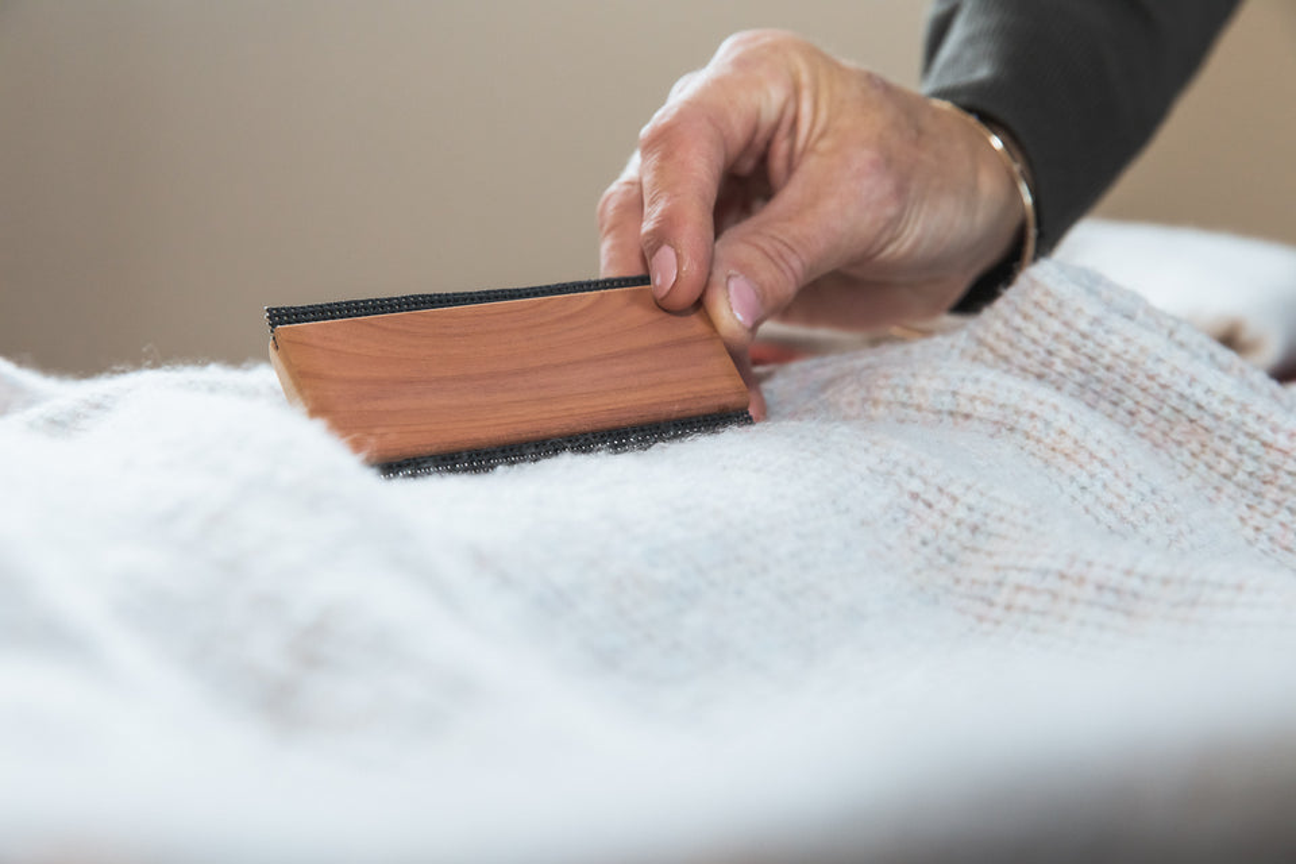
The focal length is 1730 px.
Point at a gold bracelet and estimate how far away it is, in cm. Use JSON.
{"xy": [1017, 178], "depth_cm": 44.2}
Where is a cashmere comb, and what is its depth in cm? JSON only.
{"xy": [505, 374], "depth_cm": 29.9}
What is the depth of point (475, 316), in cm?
30.5
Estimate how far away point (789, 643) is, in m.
0.250
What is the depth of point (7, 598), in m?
0.231
